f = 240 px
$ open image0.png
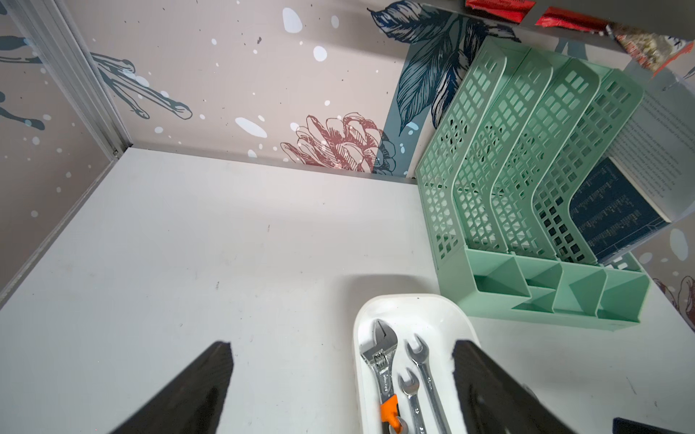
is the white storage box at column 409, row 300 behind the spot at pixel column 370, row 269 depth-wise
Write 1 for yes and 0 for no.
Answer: 0
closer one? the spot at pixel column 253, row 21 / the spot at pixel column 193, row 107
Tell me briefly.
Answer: The spot at pixel column 253, row 21, I think.
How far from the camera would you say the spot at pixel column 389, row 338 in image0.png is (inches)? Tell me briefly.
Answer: Maybe 13.8 inches.
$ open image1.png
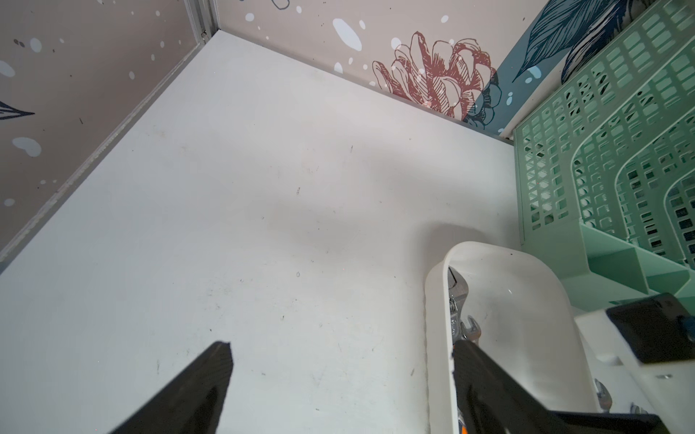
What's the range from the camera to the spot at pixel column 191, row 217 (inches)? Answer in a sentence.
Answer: The spot at pixel column 191, row 217 sits about 11.9 inches away.
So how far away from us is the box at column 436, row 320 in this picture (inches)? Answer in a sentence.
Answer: Its depth is about 10.8 inches.
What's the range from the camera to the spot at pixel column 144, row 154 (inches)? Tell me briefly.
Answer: 12.8 inches from the camera.
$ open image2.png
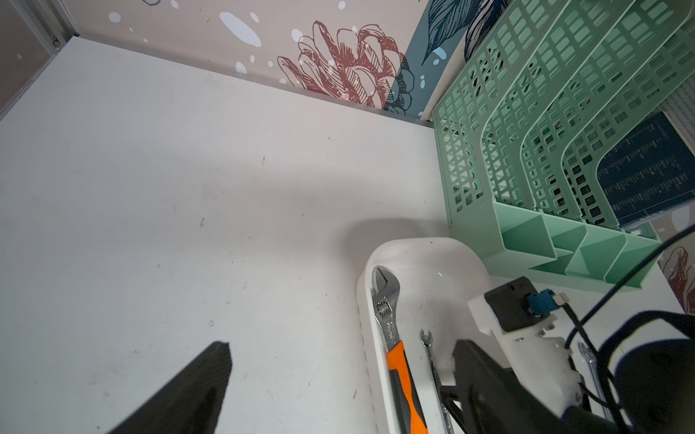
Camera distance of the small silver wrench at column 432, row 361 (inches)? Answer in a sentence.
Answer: I'd say 11.8 inches.
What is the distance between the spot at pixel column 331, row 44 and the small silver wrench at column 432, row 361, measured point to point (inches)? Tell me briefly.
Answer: Close to 19.0 inches.
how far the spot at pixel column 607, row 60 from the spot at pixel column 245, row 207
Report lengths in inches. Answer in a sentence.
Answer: They're about 22.4 inches apart.
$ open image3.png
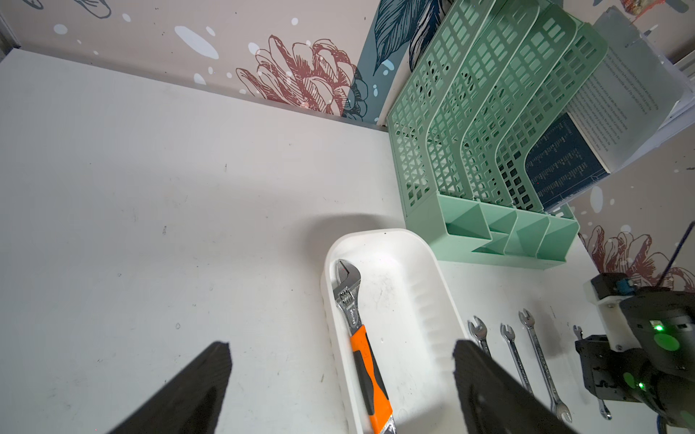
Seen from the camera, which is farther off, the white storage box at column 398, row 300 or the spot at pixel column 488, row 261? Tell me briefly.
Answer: Probably the spot at pixel column 488, row 261.
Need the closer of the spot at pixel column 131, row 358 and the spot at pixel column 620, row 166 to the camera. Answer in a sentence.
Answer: It looks like the spot at pixel column 131, row 358 is nearer.
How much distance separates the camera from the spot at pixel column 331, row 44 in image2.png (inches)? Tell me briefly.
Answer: Roughly 16.8 inches.
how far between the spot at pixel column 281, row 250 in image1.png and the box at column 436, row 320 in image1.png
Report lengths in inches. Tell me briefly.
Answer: roughly 7.8 inches
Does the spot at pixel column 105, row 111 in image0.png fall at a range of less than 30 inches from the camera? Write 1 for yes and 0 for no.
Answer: 1
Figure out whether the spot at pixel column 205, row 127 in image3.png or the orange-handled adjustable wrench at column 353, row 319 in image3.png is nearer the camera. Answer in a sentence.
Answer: The nearer one is the orange-handled adjustable wrench at column 353, row 319 in image3.png.
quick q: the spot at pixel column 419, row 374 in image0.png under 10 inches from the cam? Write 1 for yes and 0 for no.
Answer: 0
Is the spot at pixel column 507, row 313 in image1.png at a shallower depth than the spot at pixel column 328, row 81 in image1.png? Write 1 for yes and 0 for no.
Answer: 1
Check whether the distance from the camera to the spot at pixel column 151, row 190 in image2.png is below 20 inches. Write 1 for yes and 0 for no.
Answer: 1
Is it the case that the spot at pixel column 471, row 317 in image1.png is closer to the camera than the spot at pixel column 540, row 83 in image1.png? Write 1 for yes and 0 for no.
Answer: 1
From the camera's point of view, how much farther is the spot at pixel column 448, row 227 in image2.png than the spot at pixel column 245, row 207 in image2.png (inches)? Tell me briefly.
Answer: Estimated 3.1 inches.
